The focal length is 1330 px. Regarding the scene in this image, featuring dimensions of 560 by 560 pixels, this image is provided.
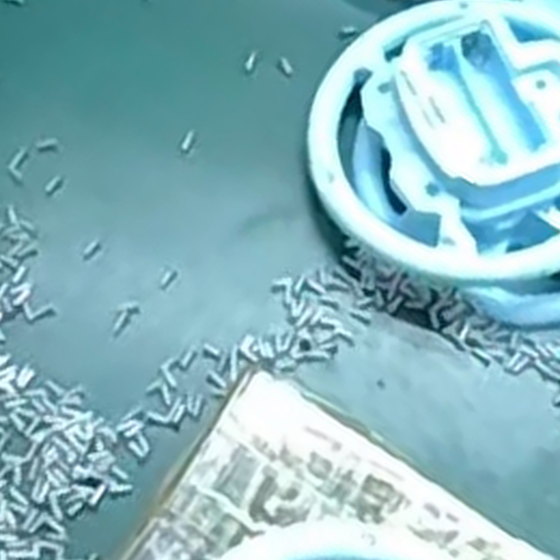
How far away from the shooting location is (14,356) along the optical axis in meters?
0.400

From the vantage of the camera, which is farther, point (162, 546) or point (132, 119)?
point (132, 119)

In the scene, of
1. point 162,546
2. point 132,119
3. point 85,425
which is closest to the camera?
point 162,546

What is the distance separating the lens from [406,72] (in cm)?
40.8

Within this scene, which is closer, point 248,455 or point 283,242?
point 248,455

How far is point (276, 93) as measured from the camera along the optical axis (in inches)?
17.30

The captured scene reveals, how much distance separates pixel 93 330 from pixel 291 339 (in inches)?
2.35

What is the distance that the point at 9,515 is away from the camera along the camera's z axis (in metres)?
0.382

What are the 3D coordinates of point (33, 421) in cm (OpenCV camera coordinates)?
(-7.1, 4.0, 39.3)

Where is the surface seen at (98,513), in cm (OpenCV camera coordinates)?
(-5.1, 6.5, 38.3)

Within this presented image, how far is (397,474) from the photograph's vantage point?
1.196 feet

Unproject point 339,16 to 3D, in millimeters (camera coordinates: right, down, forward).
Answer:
(20, -91, 453)

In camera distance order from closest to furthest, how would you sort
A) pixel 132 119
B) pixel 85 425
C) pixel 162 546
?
pixel 162 546
pixel 85 425
pixel 132 119

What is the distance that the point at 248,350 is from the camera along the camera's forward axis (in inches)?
15.77

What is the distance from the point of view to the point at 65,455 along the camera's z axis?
0.389m

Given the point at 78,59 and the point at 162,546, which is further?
the point at 78,59

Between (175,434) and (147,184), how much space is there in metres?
0.083

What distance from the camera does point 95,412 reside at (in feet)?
1.292

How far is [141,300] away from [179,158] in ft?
0.165

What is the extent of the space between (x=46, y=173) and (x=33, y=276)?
0.036 meters

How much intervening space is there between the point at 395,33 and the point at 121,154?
0.318 ft

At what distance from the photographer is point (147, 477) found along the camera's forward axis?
15.25 inches

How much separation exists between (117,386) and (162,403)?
0.047 ft
